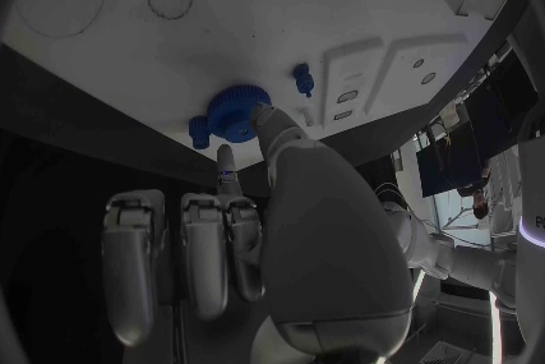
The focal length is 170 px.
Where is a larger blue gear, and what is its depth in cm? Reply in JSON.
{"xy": [227, 111], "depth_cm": 13.5}
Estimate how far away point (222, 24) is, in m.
0.08
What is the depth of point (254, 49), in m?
0.10
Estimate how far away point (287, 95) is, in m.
0.16
